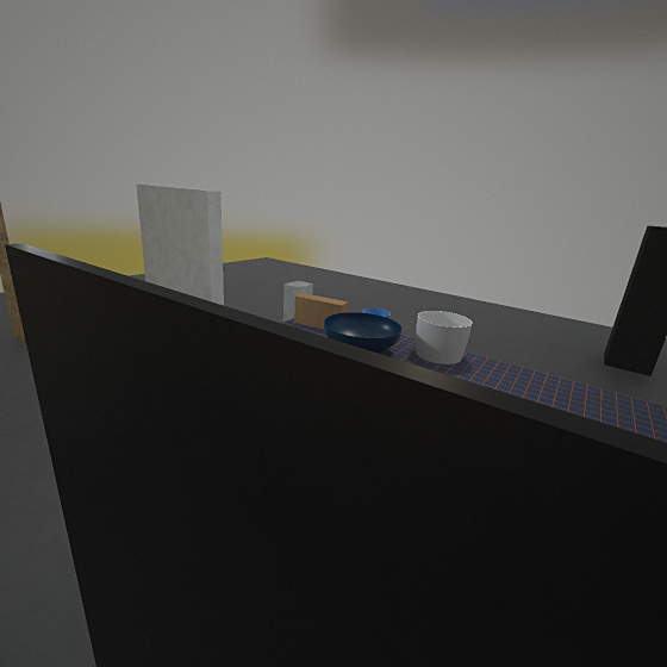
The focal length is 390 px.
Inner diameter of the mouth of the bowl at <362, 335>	0.171 meters
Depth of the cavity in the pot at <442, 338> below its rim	0.083 meters
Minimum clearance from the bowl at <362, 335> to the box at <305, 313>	0.020 meters
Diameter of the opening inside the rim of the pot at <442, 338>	0.115 meters
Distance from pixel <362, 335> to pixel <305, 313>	0.167 meters
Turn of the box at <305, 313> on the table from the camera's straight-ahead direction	65 deg
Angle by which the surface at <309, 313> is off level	90 deg
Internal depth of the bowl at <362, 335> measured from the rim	0.059 meters
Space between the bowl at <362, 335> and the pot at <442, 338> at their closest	0.034 meters
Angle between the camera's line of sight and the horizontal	20 deg
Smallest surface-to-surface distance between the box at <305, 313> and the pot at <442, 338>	0.186 meters
